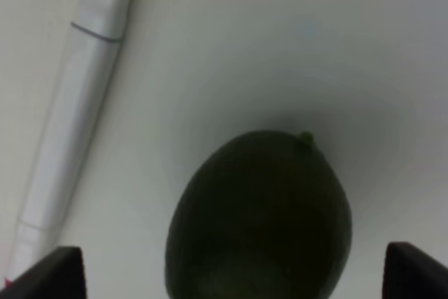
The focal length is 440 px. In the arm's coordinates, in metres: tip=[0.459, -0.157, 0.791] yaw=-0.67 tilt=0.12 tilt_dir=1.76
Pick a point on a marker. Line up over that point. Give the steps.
Marker: at (68, 133)
Going straight down, the gripper lands at: (238, 251)
Gap right in the picture ≈ -0.075 m
Gap up in the picture ≈ 0.017 m
Picture right, in the arm's axes = (cos(yaw), sin(yaw)) = (cos(-0.67), sin(-0.67)) = (0.784, -0.621)
Picture up, in the arm's axes = (-sin(yaw), cos(yaw)) = (0.621, 0.784)
Move = gap right * picture right + gap up * picture up = -0.075 * (0.784, -0.621) + 0.017 * (0.621, 0.784) = (-0.048, 0.060) m
Goal = tip + move = (0.459, -0.157) + (-0.048, 0.060) = (0.411, -0.097) m
Distance to move = sqrt((-0.048)^2 + 0.060^2) = 0.077 m
Lined up before moving (within 0.02 m)? 0.077 >= 0.02, so no
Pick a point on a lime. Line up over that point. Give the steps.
Lime: at (258, 230)
Going straight down, the gripper lands at: (238, 251)
Gap right in the picture ≈ 0.006 m
Gap up in the picture ≈ 0.005 m
Picture right, in the arm's axes = (cos(yaw), sin(yaw)) = (cos(-0.67), sin(-0.67)) = (0.784, -0.621)
Picture up, in the arm's axes = (-sin(yaw), cos(yaw)) = (0.621, 0.784)
Move = gap right * picture right + gap up * picture up = 0.006 * (0.784, -0.621) + 0.005 * (0.621, 0.784) = (0.008, 0.000) m
Goal = tip + move = (0.459, -0.157) + (0.008, 0.000) = (0.467, -0.157) m
Distance to move = sqrt(0.008^2 + 0.000^2) = 0.008 m
Lined up before moving (within 0.02 m)? 0.008 < 0.02, so yes
